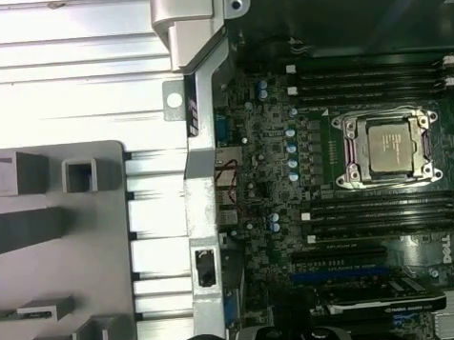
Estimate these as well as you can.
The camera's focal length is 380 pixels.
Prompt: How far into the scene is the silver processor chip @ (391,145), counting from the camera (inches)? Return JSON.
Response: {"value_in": 13.9}

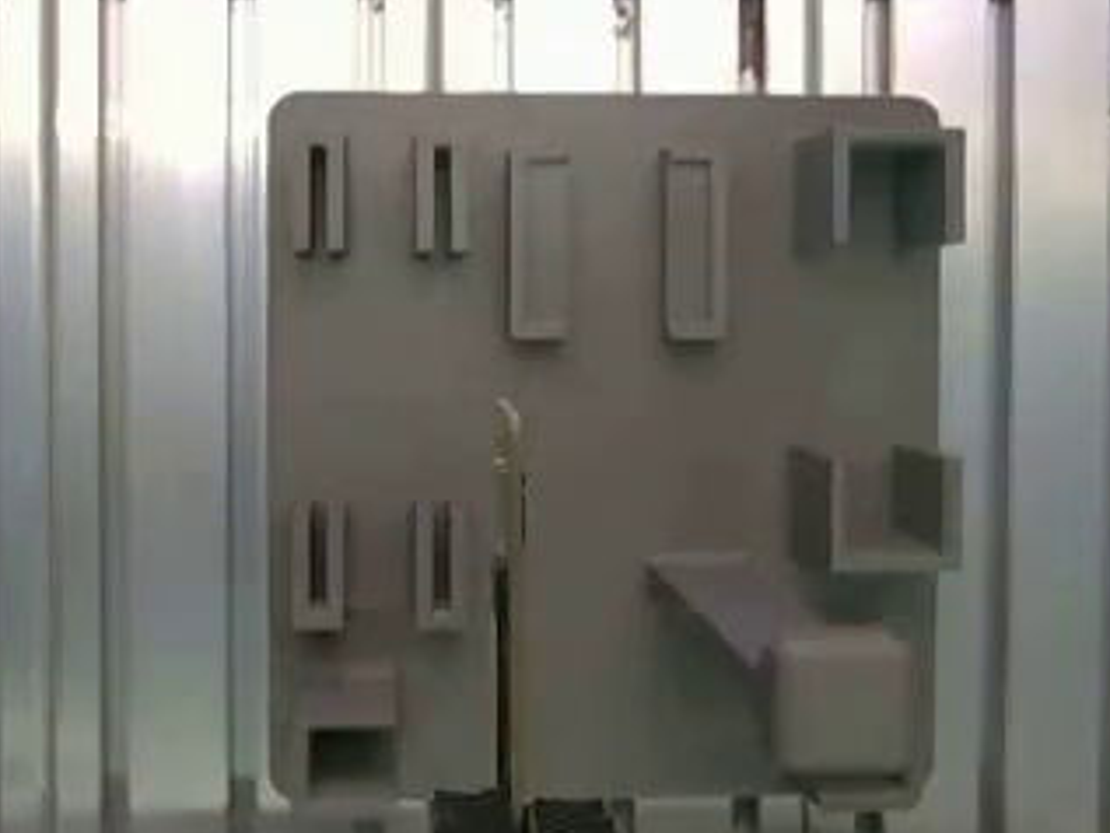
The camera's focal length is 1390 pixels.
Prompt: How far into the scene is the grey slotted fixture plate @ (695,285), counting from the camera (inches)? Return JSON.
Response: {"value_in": 16.5}

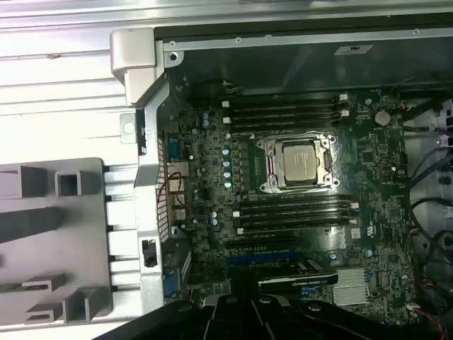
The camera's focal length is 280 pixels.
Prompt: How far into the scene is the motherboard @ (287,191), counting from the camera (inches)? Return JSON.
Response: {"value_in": 14.0}

